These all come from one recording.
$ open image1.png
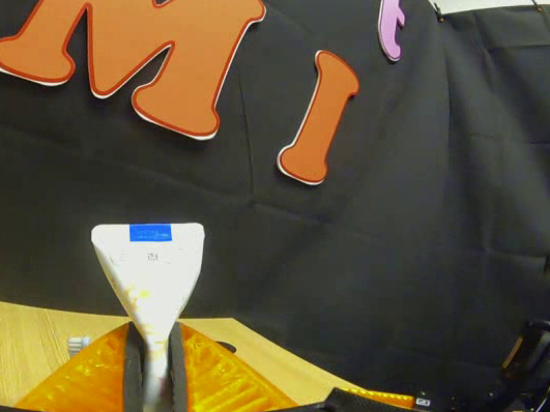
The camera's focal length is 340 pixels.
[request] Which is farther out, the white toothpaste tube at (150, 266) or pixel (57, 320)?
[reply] pixel (57, 320)
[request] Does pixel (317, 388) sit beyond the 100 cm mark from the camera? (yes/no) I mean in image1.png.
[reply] no
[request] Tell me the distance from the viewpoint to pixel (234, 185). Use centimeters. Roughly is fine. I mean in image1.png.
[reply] 60
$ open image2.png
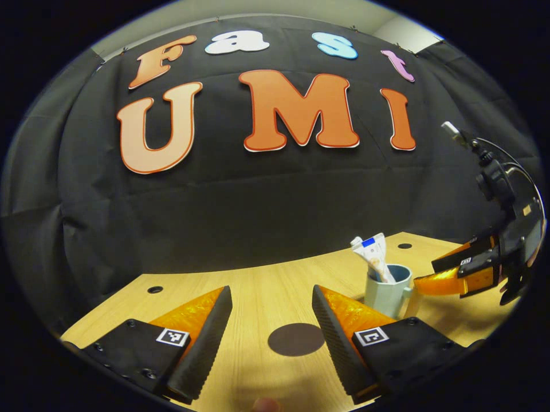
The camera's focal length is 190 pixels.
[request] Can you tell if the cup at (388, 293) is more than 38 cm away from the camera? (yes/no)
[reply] no
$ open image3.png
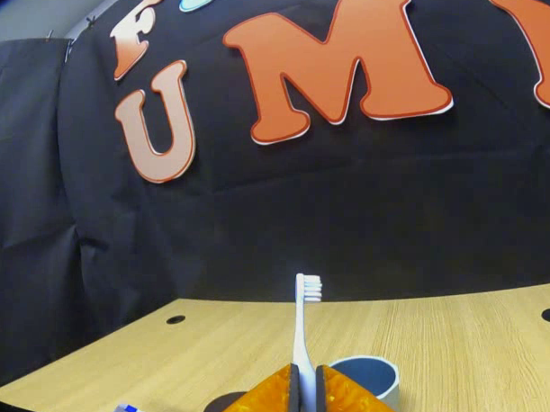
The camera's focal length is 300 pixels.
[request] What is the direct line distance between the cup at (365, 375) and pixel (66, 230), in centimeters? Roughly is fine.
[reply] 91
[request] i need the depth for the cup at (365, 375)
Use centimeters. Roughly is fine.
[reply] 23
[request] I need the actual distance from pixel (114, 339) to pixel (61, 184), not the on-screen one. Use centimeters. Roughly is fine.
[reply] 58
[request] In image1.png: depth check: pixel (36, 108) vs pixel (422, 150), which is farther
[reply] pixel (422, 150)
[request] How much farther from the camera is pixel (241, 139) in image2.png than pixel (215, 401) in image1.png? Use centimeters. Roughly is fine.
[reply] 39
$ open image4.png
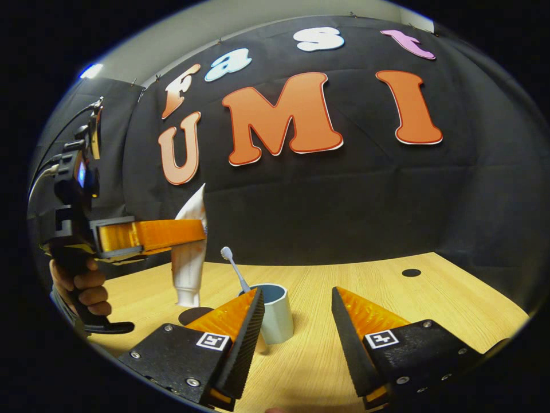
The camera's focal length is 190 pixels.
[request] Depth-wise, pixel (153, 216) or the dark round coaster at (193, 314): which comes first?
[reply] dark round coaster at (193, 314)
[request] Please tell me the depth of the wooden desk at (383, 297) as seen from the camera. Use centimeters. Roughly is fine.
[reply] 27
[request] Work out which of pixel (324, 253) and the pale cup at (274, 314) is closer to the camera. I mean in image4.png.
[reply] pale cup at (274, 314)
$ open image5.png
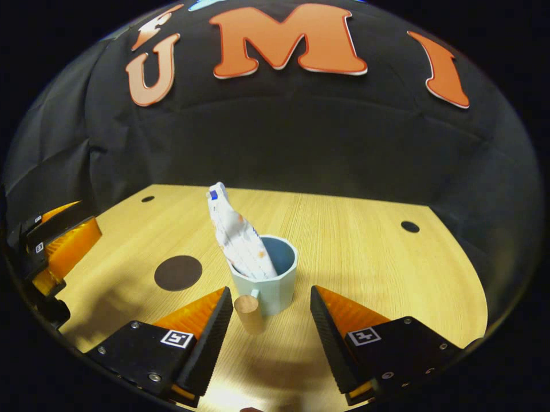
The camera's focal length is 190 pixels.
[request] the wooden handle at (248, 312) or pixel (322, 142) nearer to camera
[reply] wooden handle at (248, 312)
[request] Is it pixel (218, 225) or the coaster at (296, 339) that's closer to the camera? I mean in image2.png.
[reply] coaster at (296, 339)
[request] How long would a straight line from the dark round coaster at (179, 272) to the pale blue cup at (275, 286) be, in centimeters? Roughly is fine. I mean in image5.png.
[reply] 20
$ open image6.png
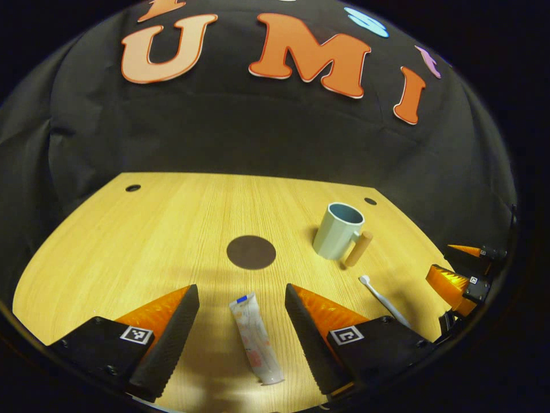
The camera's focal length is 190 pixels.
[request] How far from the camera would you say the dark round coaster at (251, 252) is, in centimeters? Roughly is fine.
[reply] 32
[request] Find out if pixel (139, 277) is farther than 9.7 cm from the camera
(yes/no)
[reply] yes
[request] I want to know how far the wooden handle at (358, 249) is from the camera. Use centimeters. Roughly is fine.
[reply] 27
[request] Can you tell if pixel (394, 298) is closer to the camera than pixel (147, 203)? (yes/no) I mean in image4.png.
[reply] yes
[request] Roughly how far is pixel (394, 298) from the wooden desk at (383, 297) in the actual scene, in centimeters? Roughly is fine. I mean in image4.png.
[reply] 2
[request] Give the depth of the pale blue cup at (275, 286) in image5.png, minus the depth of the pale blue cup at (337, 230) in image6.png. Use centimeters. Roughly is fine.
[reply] -14
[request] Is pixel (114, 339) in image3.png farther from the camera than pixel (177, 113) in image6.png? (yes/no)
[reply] yes
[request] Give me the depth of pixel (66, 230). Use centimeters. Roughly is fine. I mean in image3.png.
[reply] 73
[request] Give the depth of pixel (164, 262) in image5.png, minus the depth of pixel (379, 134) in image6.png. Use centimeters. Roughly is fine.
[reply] -31
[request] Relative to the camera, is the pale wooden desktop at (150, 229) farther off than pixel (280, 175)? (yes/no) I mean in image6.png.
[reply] no
